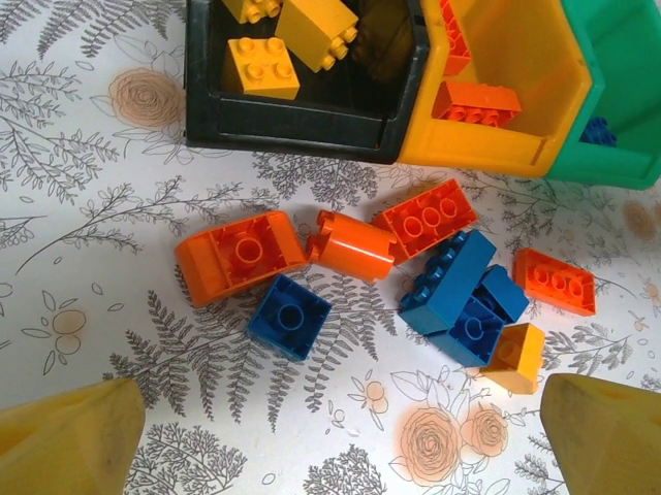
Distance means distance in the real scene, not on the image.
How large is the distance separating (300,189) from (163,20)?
0.14m

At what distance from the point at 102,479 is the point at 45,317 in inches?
5.11

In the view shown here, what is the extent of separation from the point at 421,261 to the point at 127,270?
6.71 inches

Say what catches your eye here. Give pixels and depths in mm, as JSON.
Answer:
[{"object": "red-orange brick", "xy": [475, 103], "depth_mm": 275}, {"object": "blue square brick", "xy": [289, 316], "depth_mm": 199}, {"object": "orange-yellow bin", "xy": [485, 150], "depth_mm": 258}]

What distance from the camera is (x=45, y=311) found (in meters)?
0.18

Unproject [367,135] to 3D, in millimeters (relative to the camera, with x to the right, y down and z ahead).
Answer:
(19, -64, 228)

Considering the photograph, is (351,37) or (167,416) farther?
(351,37)

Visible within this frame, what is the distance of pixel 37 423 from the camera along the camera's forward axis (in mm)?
71

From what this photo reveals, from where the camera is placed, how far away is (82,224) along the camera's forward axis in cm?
19.6

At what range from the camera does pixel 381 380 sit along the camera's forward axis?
0.23 m

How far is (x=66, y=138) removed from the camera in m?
0.20

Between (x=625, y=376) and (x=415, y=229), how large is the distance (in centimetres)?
20.2

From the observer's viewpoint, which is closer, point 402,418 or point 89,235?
point 89,235

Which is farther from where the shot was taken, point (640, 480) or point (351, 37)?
point (351, 37)

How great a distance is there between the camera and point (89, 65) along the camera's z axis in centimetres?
22.2

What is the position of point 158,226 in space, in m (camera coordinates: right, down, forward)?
(-0.091, -0.011, 0.208)

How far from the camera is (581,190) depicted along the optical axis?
13.52 inches

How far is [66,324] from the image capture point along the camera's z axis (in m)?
0.18
